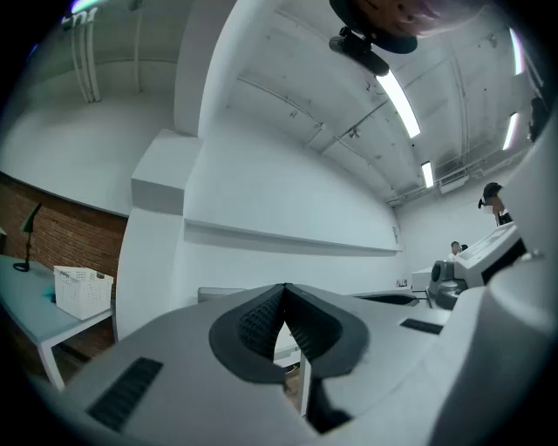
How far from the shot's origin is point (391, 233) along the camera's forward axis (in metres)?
2.955

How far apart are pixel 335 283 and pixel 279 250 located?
933 mm

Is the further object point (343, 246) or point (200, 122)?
point (343, 246)

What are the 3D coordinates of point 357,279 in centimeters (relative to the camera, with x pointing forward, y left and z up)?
(183.5, -124.7, -92.6)

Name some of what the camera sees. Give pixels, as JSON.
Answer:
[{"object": "basket", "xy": [82, 293]}]

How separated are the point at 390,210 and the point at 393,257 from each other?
1.545m

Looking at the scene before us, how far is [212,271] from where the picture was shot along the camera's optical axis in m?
0.939

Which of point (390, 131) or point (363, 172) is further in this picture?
point (363, 172)

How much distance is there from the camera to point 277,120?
5.120 ft

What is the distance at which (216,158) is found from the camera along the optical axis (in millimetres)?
1075

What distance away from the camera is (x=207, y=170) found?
39.38 inches

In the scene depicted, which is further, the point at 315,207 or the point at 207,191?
the point at 315,207

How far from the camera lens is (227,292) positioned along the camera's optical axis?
2.836ft

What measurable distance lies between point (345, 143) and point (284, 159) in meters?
1.190

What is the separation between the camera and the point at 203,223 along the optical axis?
3.012ft

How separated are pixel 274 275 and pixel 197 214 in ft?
2.794

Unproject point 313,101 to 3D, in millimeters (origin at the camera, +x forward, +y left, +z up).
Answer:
(1282, -418, 1512)

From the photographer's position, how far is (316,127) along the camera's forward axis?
5.368 ft
